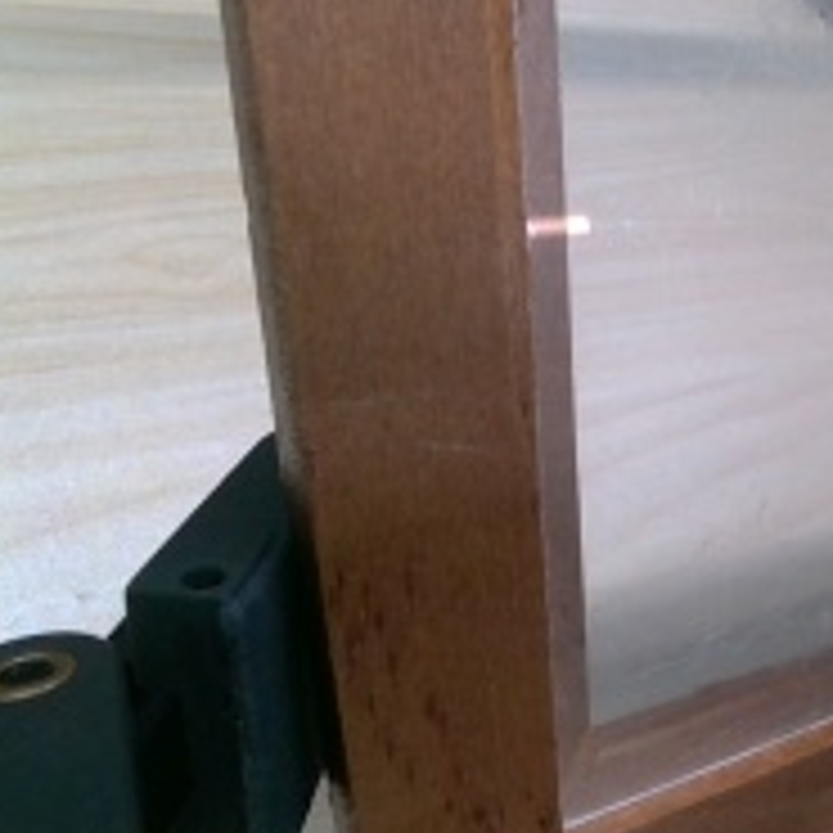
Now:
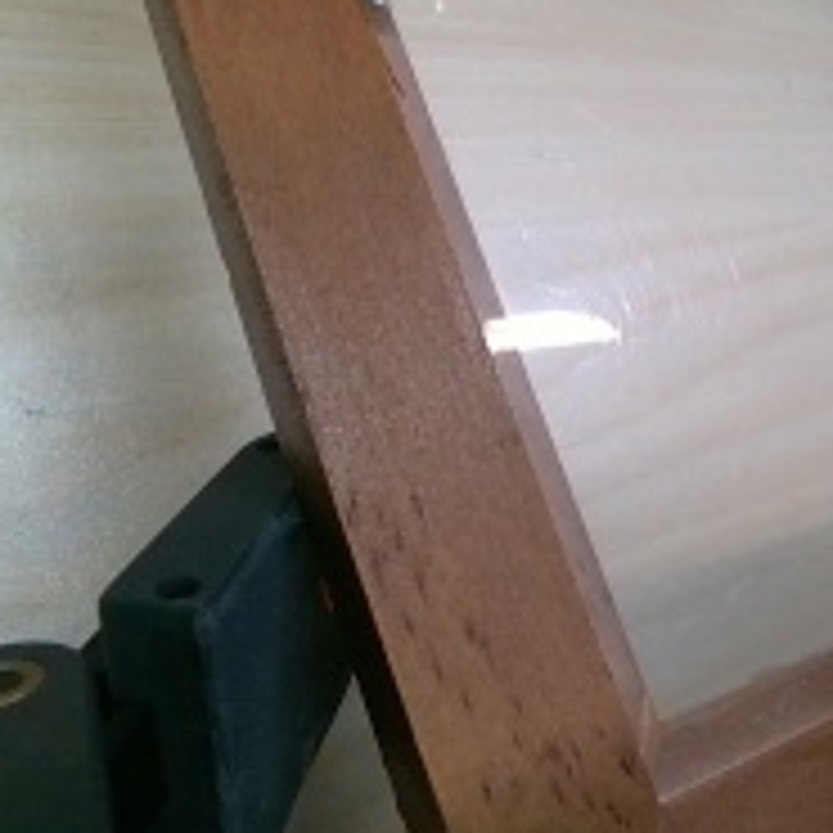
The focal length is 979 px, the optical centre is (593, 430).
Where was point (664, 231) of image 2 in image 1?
[616, 396]
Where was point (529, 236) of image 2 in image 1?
hidden
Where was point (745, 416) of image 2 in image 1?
[697, 546]
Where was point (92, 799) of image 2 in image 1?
on the gripper
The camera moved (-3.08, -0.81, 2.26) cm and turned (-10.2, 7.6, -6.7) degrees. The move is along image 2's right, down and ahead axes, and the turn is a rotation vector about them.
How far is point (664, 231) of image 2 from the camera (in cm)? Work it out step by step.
In image 1: (616, 396)
Lens distortion: small
With the camera's turn undone = (616, 396) rotated by (10.2, -7.6, 6.7) degrees = (499, 213)
Parallax in x = 499 - 664 = -165 px
Pixels from centre = 499 - 593 = -94 px
Depth = (focal length * move right - pixels from centre * move ahead) / parallax = (979 * (-3.08) - (-94) * 2.26) / (-165) = (-3015.32 - (-212.44)) / (-165) = -2802.88 / (-165) = 17.0 cm
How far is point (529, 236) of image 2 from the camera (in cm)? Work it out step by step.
In image 1: hidden, so can't triangulate
Depth by eye ≈ 15.4 cm
